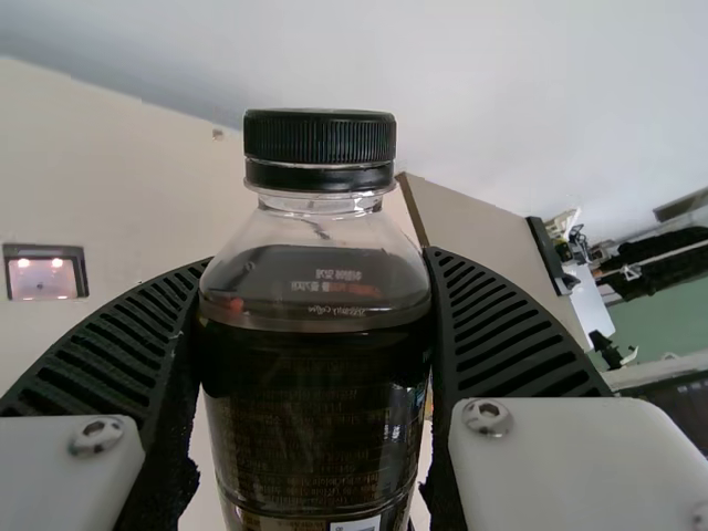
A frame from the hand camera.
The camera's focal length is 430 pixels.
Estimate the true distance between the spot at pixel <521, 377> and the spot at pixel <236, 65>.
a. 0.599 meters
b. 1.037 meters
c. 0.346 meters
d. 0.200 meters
a.
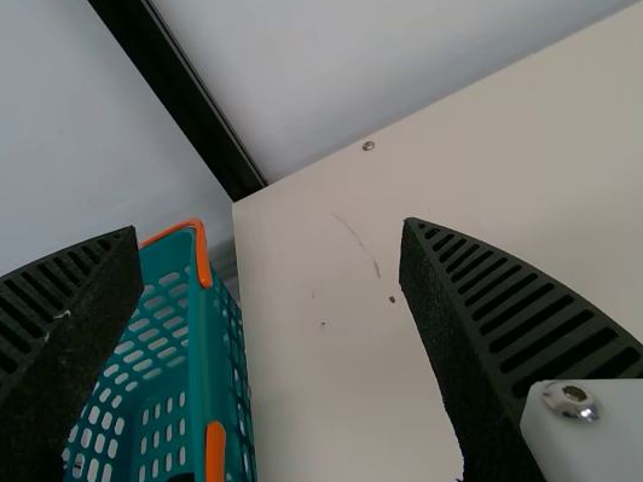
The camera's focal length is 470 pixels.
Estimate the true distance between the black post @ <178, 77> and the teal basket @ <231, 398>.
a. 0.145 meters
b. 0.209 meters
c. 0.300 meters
c.
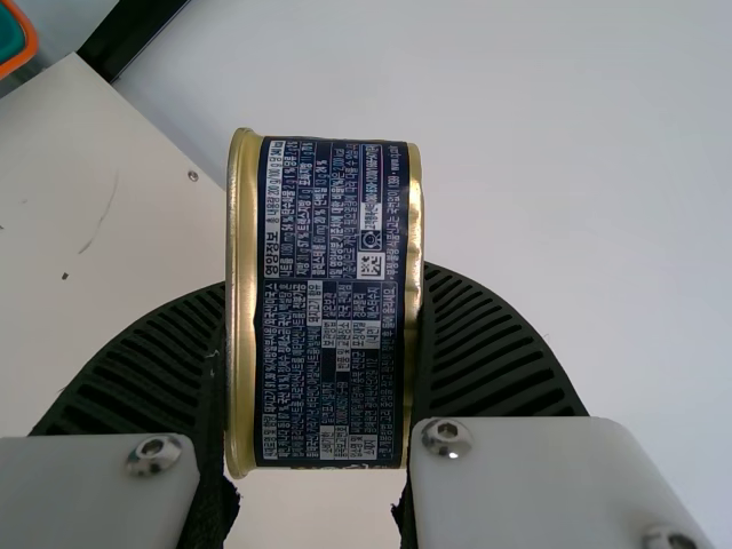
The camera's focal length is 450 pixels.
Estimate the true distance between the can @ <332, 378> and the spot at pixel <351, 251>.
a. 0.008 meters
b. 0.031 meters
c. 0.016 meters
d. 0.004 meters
b.
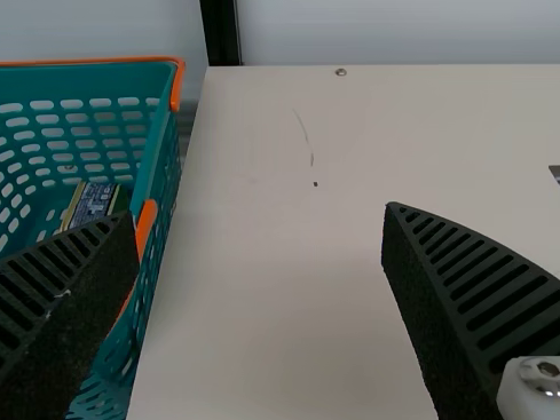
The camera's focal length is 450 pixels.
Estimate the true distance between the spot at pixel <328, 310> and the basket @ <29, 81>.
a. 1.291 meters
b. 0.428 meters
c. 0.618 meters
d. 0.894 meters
b.
